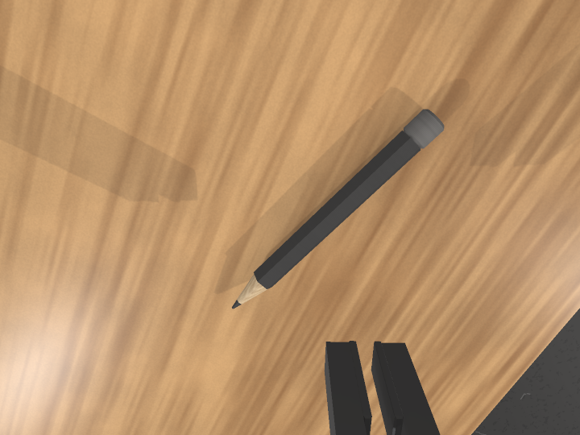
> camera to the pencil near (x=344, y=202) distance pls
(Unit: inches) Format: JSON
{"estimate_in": 5.9}
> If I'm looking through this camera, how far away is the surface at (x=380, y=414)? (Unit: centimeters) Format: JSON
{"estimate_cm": 20.5}
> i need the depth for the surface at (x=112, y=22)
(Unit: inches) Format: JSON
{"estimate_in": 5.3}
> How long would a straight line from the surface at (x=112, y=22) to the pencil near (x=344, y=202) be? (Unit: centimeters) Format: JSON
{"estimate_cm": 10.1}
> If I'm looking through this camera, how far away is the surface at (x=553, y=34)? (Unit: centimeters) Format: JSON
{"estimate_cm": 13.8}
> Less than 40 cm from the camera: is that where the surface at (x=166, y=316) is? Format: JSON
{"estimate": true}
